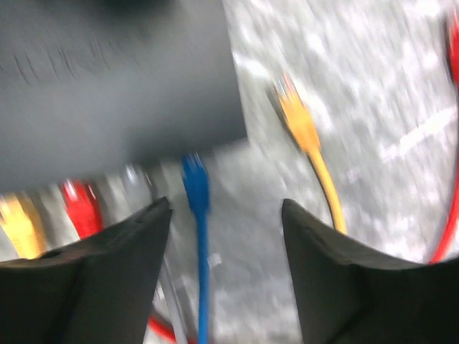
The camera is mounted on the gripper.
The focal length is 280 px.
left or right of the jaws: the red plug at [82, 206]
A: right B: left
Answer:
B
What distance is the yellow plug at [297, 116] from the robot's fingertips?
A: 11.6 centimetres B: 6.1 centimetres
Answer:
B
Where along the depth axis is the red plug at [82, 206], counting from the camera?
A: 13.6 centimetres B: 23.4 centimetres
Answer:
A
